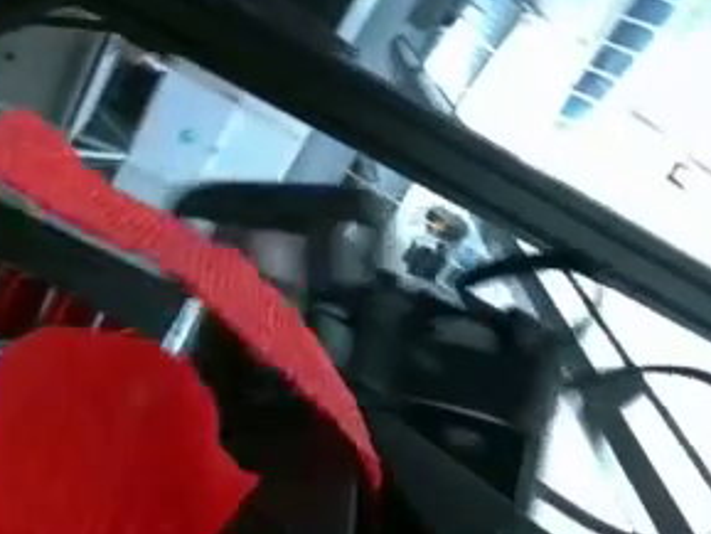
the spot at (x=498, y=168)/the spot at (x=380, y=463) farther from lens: spot at (x=498, y=168)
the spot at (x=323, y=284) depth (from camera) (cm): 19.8
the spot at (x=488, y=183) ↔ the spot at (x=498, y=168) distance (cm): 1.0
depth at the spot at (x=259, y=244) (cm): 18.8
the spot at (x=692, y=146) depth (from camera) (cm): 346.5
